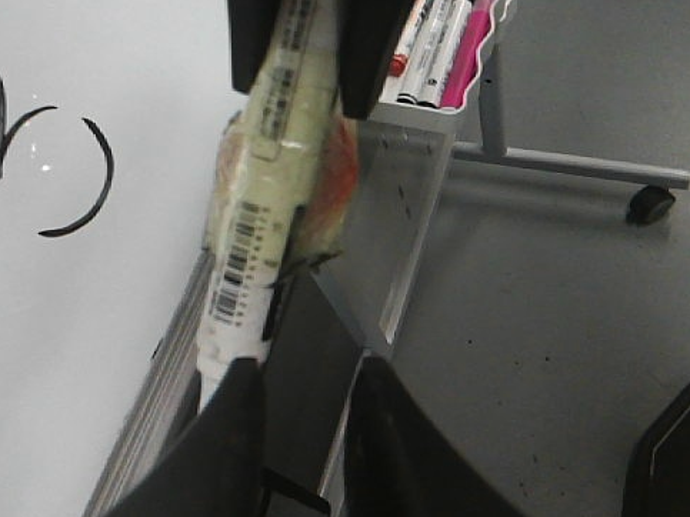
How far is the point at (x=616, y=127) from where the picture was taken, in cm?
122.6 cm from the camera.
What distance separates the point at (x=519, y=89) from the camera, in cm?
I'd say 129.9 cm.
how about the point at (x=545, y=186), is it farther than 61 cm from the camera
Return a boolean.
true
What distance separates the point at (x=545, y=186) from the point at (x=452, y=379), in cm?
My estimate is 36.7 cm.
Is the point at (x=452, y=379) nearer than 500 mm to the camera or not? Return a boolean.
false
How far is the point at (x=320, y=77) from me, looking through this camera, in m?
0.119 m or so.
